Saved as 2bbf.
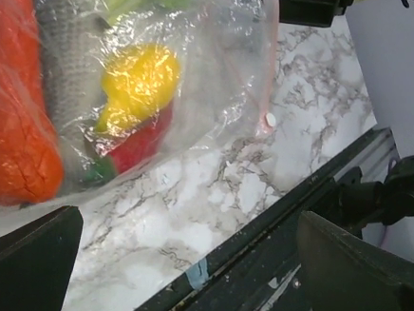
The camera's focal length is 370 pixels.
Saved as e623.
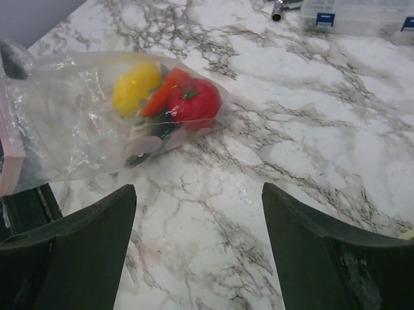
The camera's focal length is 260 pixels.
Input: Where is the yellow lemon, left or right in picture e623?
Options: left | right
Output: left
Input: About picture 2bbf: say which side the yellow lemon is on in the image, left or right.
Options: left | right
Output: left
